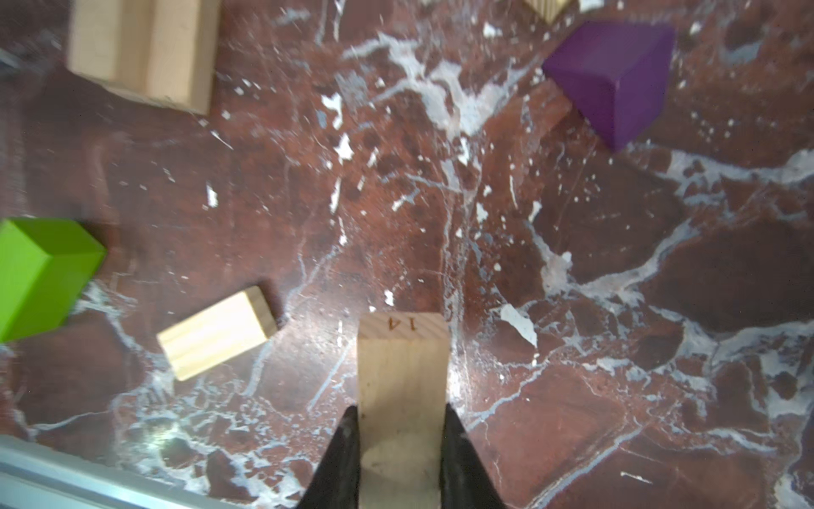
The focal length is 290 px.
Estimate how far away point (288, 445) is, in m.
0.179
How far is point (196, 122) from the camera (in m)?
0.166
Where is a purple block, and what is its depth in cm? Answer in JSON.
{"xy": [609, 66], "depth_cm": 12.3}
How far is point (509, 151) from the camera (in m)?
0.153
